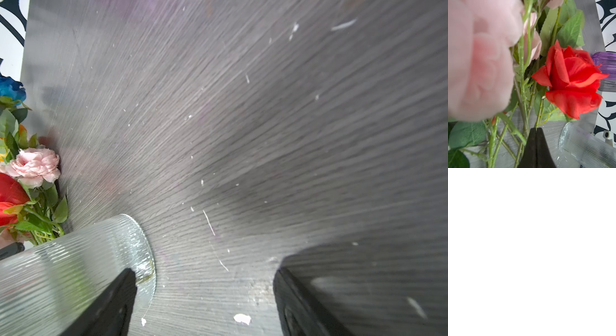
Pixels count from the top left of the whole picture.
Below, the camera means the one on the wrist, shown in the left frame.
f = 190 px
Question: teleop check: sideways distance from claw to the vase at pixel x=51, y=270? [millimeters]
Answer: Best guess: 108 millimeters to the left.

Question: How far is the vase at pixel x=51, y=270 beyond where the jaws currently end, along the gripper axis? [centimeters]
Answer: Looks like 2.6 centimeters.

